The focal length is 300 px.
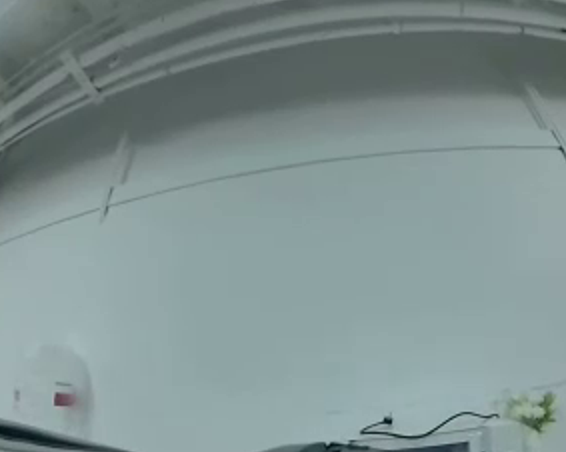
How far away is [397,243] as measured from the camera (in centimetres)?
122.4

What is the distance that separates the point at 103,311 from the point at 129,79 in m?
1.41

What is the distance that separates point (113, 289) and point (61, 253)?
25.17 inches

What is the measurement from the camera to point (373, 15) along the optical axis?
57.44 inches

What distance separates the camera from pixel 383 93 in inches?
69.97

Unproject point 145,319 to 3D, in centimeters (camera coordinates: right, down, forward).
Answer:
(-67.1, 42.0, 135.4)

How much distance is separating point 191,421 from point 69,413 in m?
0.66

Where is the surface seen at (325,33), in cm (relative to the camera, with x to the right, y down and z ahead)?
(20.0, -106.6, 157.1)

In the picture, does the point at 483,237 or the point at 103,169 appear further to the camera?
the point at 103,169

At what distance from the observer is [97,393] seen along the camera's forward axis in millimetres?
1221

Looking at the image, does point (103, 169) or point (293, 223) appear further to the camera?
point (103, 169)

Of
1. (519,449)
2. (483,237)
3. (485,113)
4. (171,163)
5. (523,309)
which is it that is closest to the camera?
(519,449)

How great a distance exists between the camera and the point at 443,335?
0.97 meters

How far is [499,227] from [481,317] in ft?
1.45

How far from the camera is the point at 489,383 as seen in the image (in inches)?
32.58

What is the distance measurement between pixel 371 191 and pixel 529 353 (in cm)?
98.1

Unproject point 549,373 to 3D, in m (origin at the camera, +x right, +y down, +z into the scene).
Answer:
(0.991, 0.508, 0.773)

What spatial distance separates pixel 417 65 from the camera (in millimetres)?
1877

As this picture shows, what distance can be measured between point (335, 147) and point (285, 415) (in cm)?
131.4

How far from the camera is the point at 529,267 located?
101.2cm

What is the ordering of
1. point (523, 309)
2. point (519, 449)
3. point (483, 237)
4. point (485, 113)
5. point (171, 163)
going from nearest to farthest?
point (519, 449)
point (523, 309)
point (483, 237)
point (485, 113)
point (171, 163)

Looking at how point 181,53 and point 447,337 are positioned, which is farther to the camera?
point 181,53

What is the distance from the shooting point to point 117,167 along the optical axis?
202.1 centimetres
